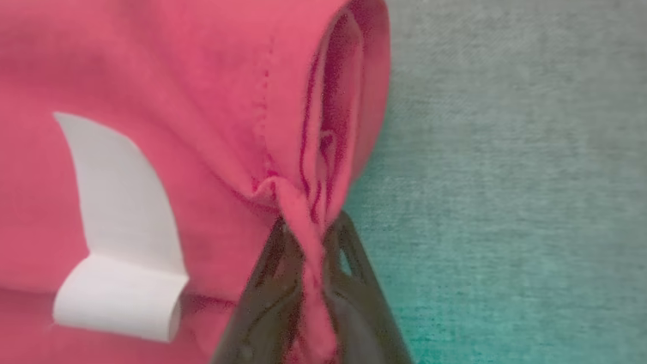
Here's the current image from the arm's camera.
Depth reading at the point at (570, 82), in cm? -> I'd say 11.9 cm.
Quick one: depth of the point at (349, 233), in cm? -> Approximately 9.1 cm.
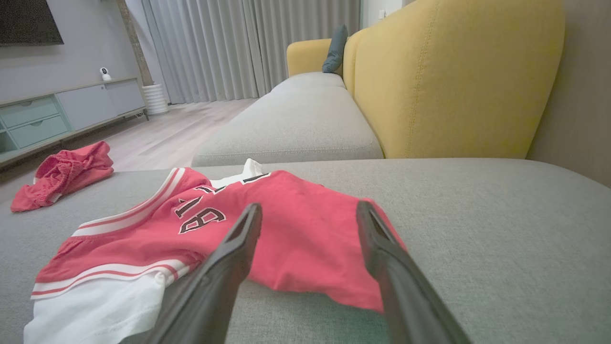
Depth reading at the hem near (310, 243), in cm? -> I'd say 17.1 cm.
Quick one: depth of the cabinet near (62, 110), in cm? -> Approximately 185.9 cm.
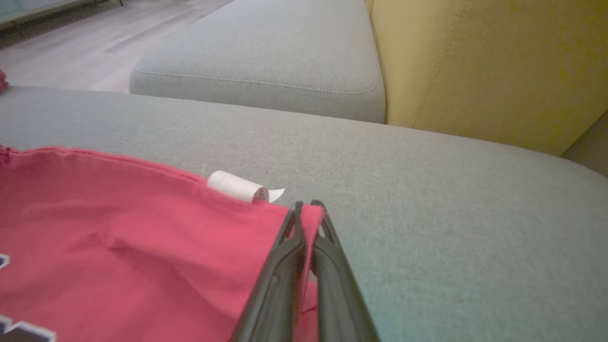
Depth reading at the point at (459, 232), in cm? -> I'd say 18.4 cm.
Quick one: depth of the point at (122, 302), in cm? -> Approximately 13.0 cm.
